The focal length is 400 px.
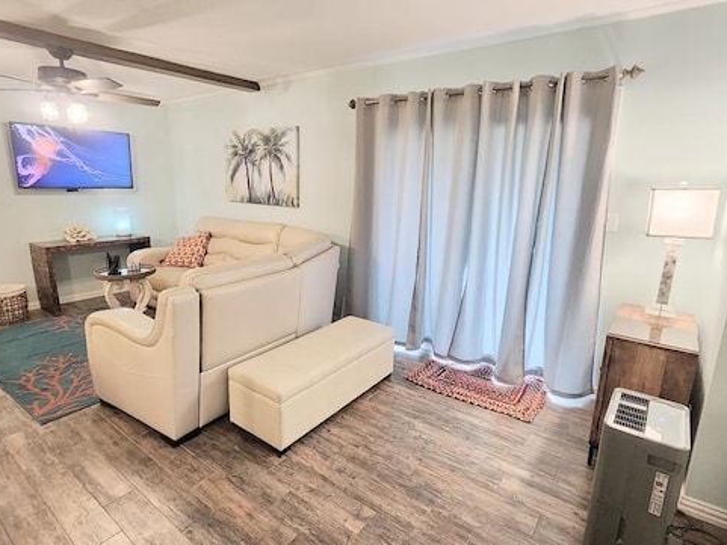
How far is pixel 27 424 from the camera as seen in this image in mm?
2431

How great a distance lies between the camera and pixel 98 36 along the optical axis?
9.68ft

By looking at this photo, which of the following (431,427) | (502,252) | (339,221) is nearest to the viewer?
(431,427)

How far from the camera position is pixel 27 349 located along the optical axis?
3.44 meters

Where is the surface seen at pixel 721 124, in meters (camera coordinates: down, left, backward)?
(-0.81, -1.96, -2.17)

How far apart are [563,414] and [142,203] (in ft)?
17.5

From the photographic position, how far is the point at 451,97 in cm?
299

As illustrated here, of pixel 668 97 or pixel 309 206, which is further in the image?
pixel 309 206

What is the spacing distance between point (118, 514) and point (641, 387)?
2494mm

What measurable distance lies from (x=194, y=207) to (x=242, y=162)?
126cm

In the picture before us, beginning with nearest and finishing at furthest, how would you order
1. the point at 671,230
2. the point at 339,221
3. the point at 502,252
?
the point at 671,230, the point at 502,252, the point at 339,221

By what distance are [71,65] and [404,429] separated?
4.15 m

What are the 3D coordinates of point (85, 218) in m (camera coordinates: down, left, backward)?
(-0.65, 3.31, -4.81)

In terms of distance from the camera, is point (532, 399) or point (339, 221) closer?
point (532, 399)

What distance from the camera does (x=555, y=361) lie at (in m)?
2.77

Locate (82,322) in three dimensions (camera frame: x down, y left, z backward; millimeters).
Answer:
(508, 2857, -4103)

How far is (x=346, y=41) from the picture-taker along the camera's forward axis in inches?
116

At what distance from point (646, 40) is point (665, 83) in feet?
0.94

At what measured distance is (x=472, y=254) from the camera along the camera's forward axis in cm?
304

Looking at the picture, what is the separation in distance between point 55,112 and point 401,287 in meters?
3.14

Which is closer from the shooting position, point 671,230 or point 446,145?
point 671,230

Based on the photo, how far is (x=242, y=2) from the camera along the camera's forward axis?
2.32m

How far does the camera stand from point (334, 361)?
2455mm
